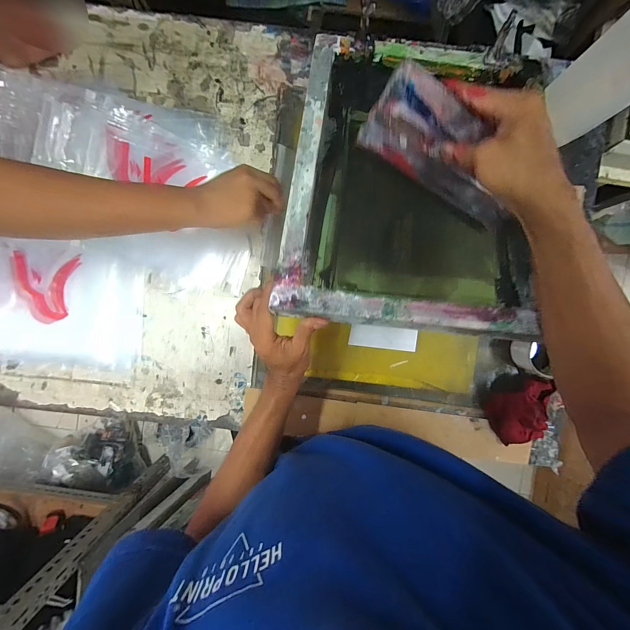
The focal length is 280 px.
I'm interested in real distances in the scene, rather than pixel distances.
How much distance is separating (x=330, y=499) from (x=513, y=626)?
0.128m

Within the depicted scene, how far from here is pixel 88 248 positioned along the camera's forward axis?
1.672ft

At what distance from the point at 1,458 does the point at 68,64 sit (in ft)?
4.670

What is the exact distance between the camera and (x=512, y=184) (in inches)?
9.94

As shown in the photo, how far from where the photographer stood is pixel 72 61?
0.496m

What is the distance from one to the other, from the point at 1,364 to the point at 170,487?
0.849m

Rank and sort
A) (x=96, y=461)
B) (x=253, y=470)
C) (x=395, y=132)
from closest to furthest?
(x=395, y=132), (x=253, y=470), (x=96, y=461)

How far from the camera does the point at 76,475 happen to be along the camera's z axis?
107.1cm

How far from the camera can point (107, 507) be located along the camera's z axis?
0.899 meters

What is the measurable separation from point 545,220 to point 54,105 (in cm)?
67.8

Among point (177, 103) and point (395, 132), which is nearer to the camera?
point (395, 132)

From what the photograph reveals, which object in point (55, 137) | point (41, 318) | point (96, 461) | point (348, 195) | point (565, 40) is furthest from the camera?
point (96, 461)

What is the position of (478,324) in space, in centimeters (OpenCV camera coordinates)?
(18.7, 1.2, 32.1)

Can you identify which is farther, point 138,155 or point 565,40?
point 565,40

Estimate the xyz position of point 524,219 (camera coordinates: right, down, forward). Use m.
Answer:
(0.197, -0.089, 0.266)

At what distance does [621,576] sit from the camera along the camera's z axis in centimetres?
15.2

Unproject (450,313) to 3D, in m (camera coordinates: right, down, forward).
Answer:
(0.156, -0.002, 0.324)

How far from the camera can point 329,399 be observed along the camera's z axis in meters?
0.517

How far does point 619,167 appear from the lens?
1.767ft

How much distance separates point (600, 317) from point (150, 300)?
2.013ft

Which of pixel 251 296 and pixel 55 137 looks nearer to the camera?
pixel 251 296

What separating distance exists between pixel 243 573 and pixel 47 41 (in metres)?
0.807

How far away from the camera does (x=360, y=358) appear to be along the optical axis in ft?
1.838
